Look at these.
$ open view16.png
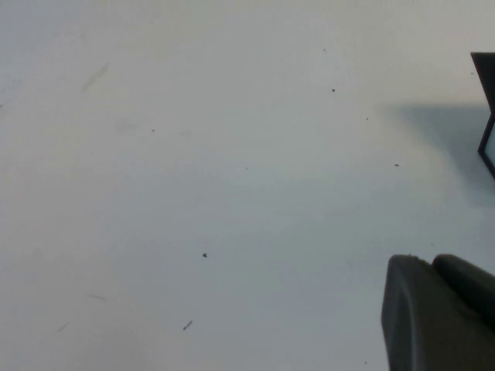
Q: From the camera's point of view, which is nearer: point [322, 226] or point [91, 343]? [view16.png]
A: Point [91, 343]
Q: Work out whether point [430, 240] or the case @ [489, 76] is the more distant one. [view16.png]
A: The case @ [489, 76]
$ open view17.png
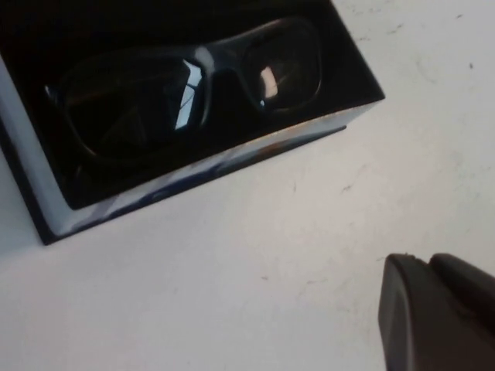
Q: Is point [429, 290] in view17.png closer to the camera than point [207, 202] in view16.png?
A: Yes
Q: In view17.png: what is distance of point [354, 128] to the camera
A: 259 mm
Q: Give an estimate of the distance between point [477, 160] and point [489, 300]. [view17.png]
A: 242 mm
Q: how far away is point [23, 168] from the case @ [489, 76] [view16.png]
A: 362 mm
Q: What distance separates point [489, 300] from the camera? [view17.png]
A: 87 mm
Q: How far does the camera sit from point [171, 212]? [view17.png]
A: 193 mm
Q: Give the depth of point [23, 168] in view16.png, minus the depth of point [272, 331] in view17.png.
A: 176 mm
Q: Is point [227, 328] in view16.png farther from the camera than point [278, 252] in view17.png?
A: Yes
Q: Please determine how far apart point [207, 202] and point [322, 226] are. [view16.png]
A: 83 mm
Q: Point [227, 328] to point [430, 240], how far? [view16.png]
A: 140 mm
